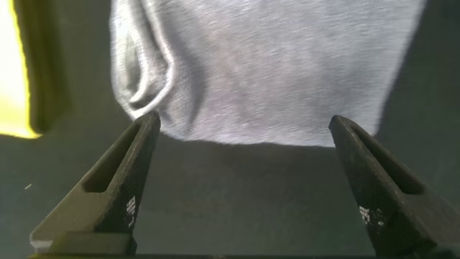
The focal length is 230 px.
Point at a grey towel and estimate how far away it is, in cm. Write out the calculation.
Location: (246, 68)
Edge pixels: (112, 73), (397, 73)
Apparent size = 397 - 112 = 285 px
Real size ≈ 15.9 cm
Distance from the camera = focal length * real size / apparent size = 230 * 15.9 / 285 = 12.8 cm
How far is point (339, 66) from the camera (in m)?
0.124
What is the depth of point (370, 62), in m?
0.123
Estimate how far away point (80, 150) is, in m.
0.199
